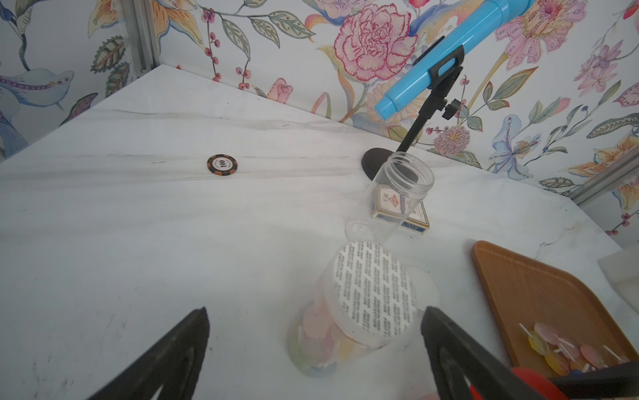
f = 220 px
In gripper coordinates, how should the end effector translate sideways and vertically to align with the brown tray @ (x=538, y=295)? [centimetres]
right by 33.3; down by 18.8
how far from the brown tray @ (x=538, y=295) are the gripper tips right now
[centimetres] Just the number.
42.0
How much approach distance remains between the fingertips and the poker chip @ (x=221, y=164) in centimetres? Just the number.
24.3
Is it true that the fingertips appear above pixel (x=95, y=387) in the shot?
yes
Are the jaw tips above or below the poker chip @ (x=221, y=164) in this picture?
below
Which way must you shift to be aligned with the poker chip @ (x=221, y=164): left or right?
left
